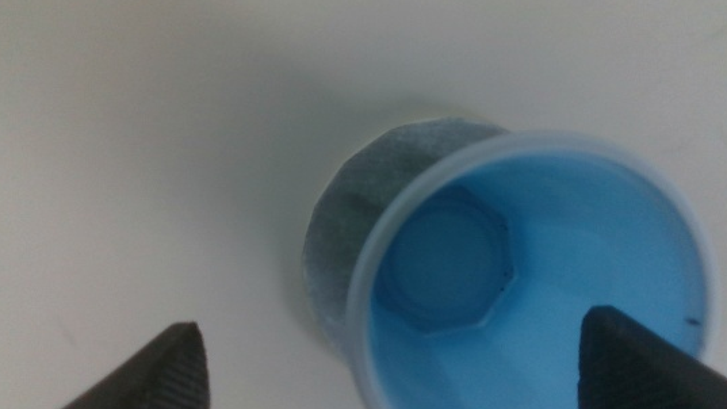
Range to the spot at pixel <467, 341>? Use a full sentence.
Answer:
The z-distance from the camera to the spot at pixel <467, 341> is 19.0 cm.
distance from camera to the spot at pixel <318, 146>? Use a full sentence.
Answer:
From where the picture was taken, the spot at pixel <318, 146> is about 18.8 cm away.
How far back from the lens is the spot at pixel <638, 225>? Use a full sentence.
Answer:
In this image, the depth of the spot at pixel <638, 225> is roughly 19.1 cm.
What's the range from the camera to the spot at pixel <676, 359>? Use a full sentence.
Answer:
The spot at pixel <676, 359> appears at a camera distance of 9.3 cm.
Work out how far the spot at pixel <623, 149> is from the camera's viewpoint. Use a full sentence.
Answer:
The distance from the camera to the spot at pixel <623, 149> is 19.2 cm.
